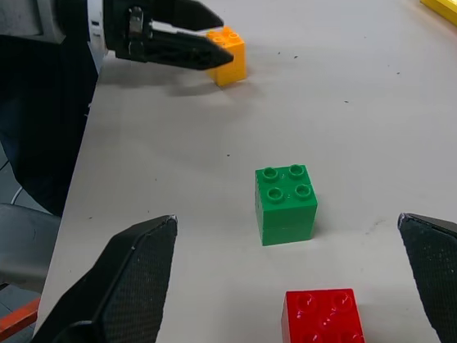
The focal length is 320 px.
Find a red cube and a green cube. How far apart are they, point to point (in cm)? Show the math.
Red cube: at (323, 333), depth ≈ 13.0 cm
Green cube: at (285, 203), depth ≈ 17.6 cm
Gap across the image ≈ 5.3 cm
Depth gap = 17.6 − 13.0 = 4.6 cm
Total distance = √(gap across the image² + depth gap²) = √(5.3² + 4.6²) = 7.0 cm
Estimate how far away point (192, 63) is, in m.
0.262
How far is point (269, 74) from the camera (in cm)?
31.3
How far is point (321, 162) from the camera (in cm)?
23.7
